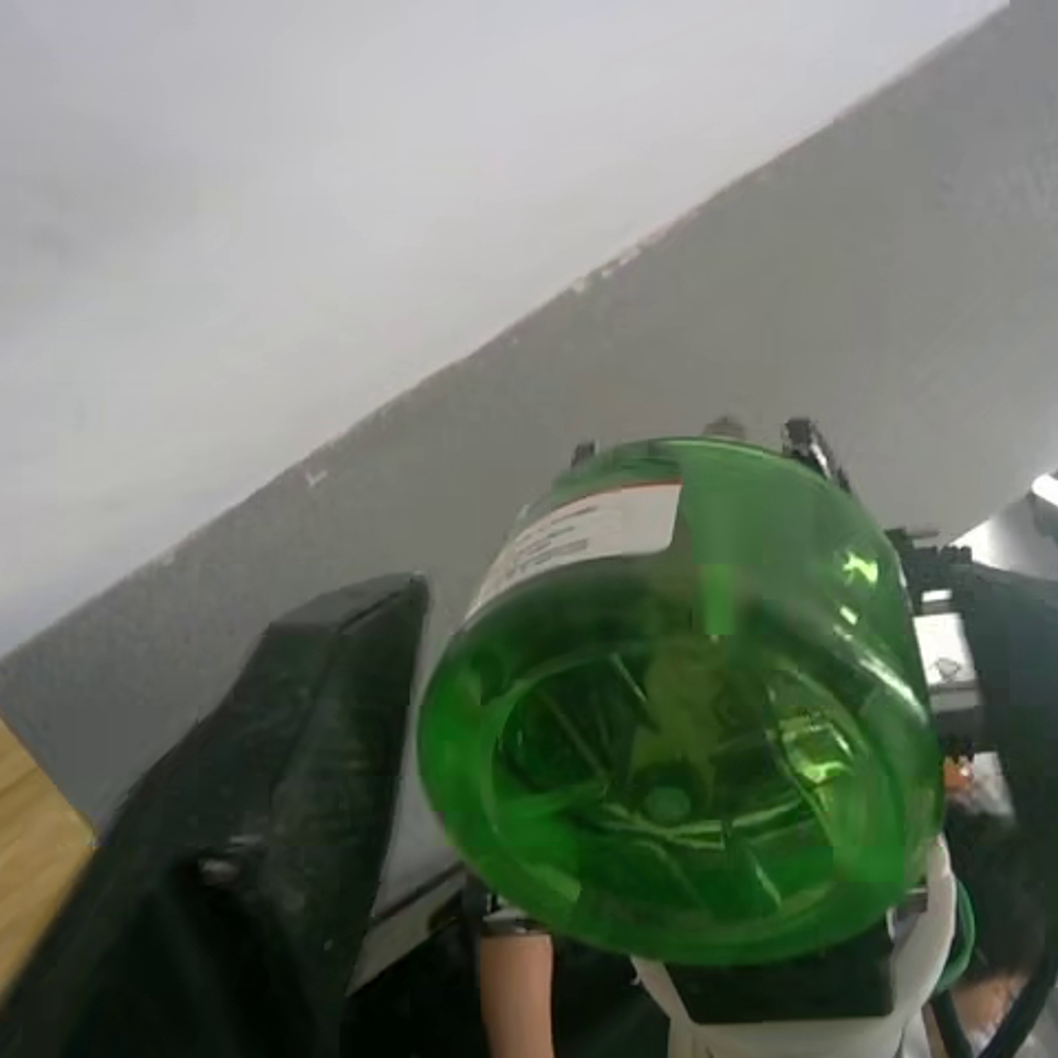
Operator: Looking at the picture, what's the actual width of the green liquid bottle at (675, 704)? Use inches.
Robot: 1.9
